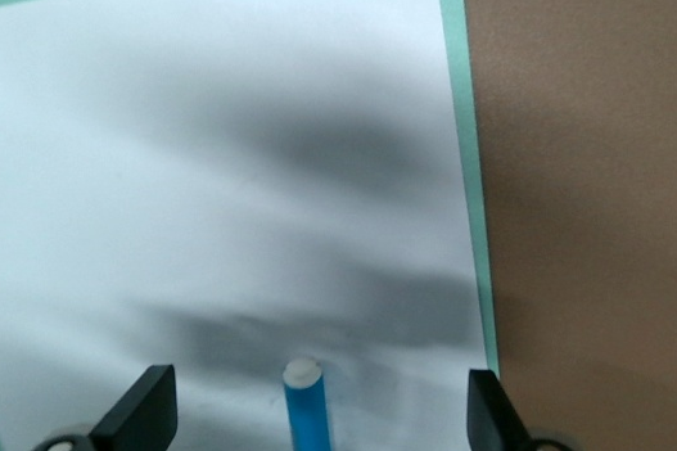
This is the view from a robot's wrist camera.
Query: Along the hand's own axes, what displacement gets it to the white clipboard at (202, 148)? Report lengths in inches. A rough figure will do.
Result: Left: 2 inches, up: 3 inches, forward: 1 inch.
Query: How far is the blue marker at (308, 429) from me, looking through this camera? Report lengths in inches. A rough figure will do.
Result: 7 inches.
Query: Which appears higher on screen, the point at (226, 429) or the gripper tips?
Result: The gripper tips are higher in the image.
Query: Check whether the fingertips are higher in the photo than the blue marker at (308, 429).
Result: Yes.
